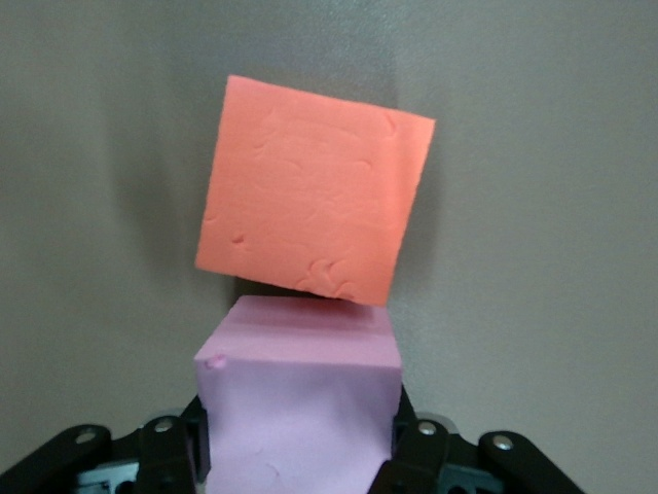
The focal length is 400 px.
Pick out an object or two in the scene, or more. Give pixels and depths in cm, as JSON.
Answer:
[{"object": "pink cube", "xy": [298, 413], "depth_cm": 12.1}, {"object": "orange cube", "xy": [314, 190], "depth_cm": 11.9}]

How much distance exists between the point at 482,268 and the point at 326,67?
0.373 ft

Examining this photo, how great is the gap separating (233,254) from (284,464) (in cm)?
6.8

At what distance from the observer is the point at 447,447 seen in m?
0.107

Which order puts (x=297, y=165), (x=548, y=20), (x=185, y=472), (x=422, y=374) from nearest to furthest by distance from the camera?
(x=185, y=472) → (x=297, y=165) → (x=548, y=20) → (x=422, y=374)

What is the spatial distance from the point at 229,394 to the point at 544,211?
153mm

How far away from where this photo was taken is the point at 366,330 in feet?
0.451

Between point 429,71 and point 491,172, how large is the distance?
0.169ft

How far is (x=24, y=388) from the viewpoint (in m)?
0.201

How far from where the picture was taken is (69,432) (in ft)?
0.347

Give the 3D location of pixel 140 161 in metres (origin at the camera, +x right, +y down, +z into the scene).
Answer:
(-0.086, -0.040, 0.177)

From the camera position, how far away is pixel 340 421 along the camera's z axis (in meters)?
0.122

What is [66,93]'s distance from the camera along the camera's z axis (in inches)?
6.76

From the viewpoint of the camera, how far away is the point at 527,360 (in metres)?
0.194

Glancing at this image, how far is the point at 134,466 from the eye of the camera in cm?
10.3

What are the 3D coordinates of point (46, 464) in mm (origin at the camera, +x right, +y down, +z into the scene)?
(-68, 51, 95)

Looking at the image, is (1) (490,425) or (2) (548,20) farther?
(1) (490,425)
